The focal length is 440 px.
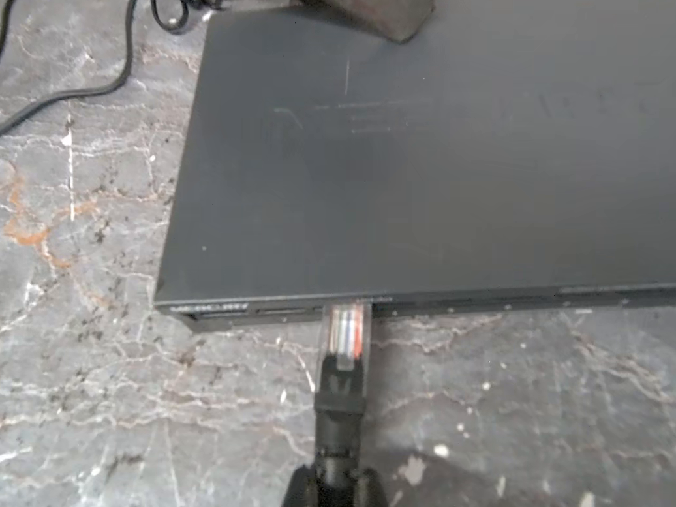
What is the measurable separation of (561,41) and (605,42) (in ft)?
0.043

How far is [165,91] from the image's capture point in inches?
6.71

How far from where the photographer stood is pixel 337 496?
82 mm

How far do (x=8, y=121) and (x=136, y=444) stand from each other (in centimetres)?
13.3

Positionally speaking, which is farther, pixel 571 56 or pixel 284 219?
pixel 571 56

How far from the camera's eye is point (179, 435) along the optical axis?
0.365 ft

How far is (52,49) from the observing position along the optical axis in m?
0.189

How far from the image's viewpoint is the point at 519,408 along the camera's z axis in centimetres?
10.8

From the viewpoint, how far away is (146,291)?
0.131 metres

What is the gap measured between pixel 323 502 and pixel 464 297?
0.158 feet

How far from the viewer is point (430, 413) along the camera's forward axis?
0.357 ft

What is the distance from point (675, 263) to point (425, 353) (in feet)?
0.194

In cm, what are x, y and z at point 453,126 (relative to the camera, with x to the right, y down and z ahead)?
(3.2, -3.3, 12.1)

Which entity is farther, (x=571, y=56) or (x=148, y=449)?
(x=571, y=56)

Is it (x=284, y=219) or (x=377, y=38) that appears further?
(x=377, y=38)

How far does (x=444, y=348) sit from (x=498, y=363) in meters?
0.014

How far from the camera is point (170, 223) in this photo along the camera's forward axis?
112 mm

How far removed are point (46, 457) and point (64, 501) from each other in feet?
0.039

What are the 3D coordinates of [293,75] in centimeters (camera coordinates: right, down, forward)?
(-1.4, -5.2, 13.5)

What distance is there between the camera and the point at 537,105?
12.3 cm

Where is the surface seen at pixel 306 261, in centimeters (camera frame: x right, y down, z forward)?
(-0.8, 0.2, 10.3)
